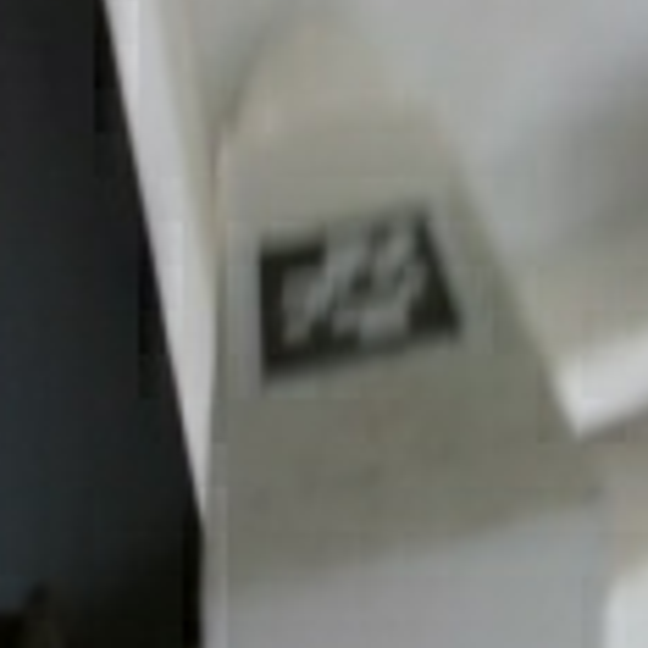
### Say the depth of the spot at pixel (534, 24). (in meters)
~0.154 m.

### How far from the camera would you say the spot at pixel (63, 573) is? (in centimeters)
~17.7 cm.

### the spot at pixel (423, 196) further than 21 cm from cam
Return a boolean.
False

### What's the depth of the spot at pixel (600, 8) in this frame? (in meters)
~0.153 m.

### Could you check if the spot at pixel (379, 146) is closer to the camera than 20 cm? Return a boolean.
True

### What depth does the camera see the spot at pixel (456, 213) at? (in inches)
~4.1 in.

